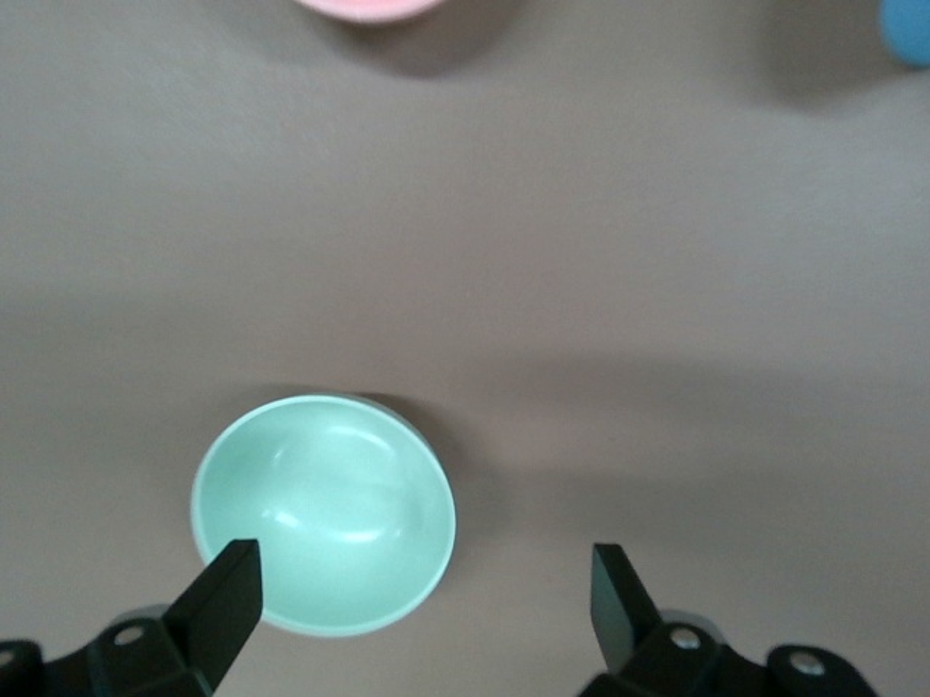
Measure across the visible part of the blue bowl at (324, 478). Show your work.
Physical span ~ 13.6 cm
Edge pixels: (235, 422), (420, 603)
Span in pixels = sqrt((420 - 235)**2 + (603 - 422)**2) = 259 px
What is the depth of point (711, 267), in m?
0.307
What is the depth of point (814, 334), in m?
0.313
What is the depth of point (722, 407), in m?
0.322
